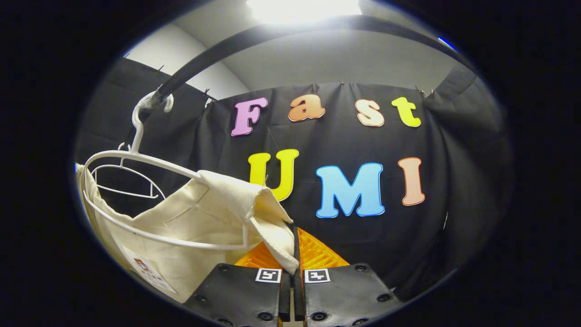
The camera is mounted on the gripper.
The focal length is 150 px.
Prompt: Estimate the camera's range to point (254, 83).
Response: Depth: 2404 mm.

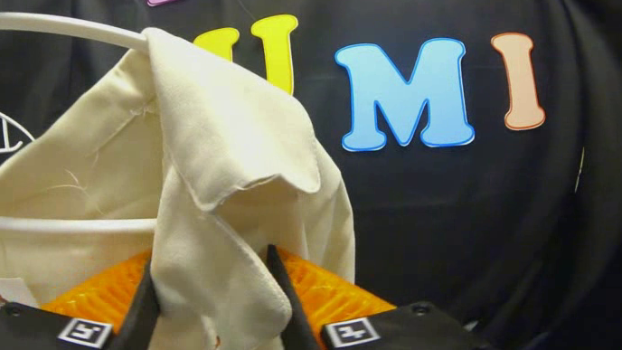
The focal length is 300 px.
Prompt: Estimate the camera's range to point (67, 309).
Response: Depth: 60 mm.

